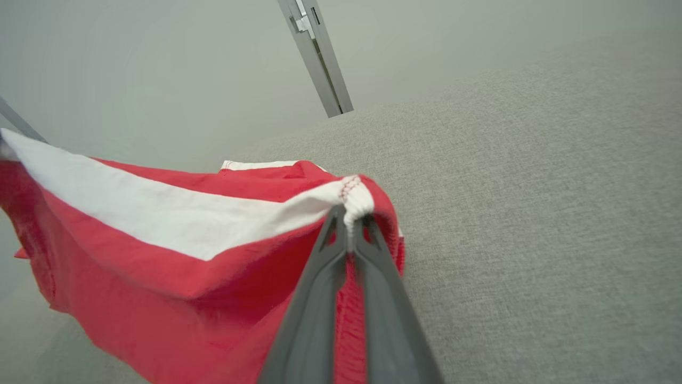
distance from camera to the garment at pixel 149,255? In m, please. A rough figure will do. 0.14 m
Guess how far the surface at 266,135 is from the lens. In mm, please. 787 mm
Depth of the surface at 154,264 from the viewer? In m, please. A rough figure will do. 0.14 m
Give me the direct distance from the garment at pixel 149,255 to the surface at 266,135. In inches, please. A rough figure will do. 27 in
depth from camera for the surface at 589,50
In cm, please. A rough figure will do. 30 cm
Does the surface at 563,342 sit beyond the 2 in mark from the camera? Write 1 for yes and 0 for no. 1
